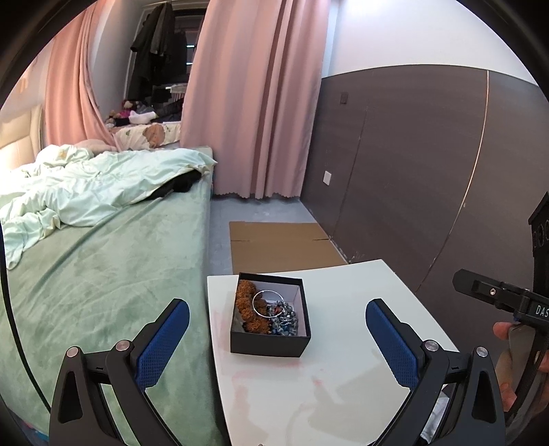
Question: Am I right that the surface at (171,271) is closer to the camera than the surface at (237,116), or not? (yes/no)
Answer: Yes

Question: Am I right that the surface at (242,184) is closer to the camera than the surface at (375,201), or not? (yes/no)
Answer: No

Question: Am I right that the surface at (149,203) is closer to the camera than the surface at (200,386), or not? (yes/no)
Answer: No

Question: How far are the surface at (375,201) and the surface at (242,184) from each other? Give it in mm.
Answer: 1083

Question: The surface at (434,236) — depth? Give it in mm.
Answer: 655

